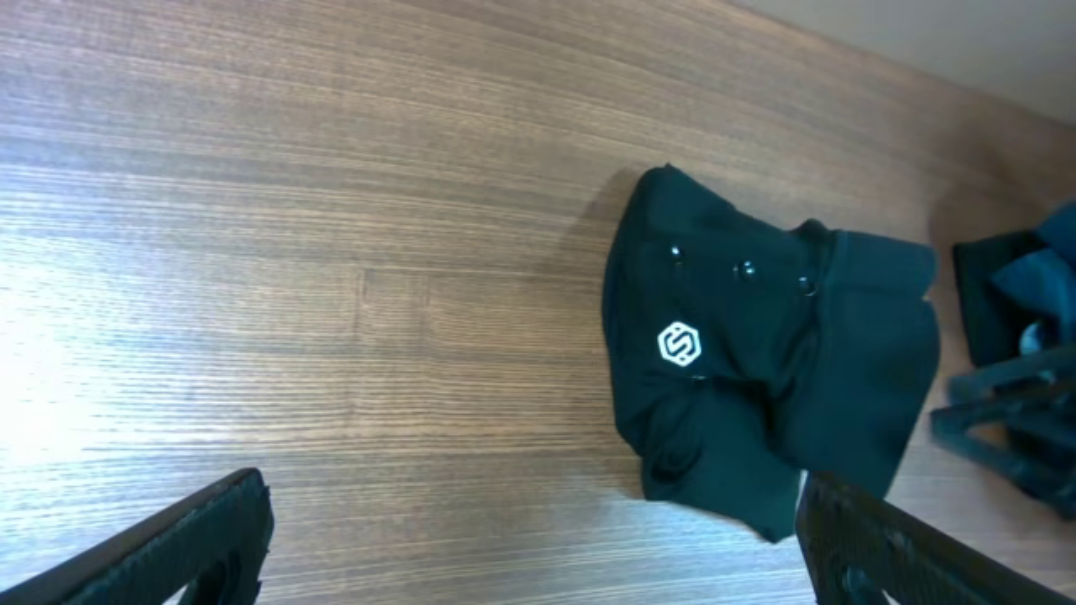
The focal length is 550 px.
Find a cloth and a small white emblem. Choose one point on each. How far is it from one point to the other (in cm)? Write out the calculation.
Cloth: pixel (770, 326), depth ~ 30.9 cm
Small white emblem: pixel (678, 338), depth ~ 31.4 cm
Offset in the image plane ~ 5.2 cm
Depth offset = 31.4 - 30.9 = 0.5 cm
Distance = sqrt(offset in the image plane**2 + depth offset**2) = sqrt(5.2**2 + 0.5**2) = 5.2 cm
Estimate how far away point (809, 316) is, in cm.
30.9
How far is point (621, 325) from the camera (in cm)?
34.2
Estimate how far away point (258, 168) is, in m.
0.299
